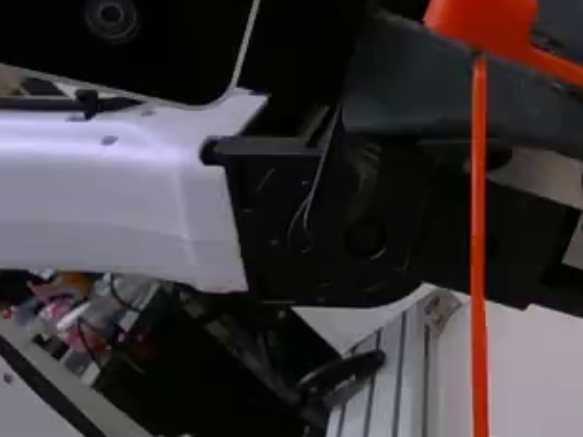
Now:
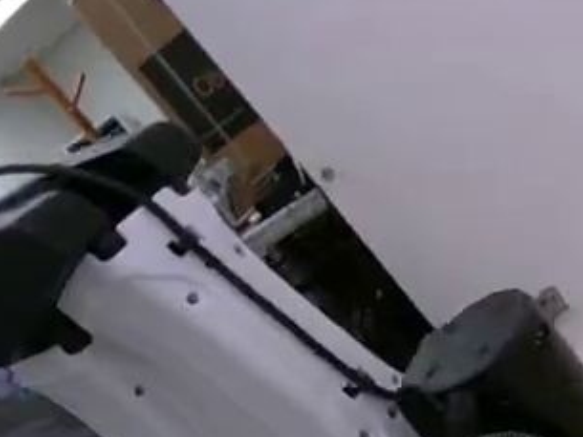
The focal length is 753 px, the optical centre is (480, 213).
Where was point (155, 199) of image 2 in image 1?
moved
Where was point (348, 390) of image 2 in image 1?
moved
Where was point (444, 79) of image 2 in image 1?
hidden
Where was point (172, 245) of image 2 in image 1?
moved
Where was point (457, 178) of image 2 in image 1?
hidden
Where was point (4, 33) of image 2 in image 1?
out of view
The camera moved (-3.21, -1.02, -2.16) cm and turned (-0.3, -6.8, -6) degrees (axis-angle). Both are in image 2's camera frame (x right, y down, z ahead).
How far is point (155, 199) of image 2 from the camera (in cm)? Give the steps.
Match in image 1: it moved, so can't triangulate
Estimated depth ≈ 31.9 cm
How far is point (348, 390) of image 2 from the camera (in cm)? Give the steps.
Match in image 1: it moved, so can't triangulate
Estimated depth ≈ 32.9 cm
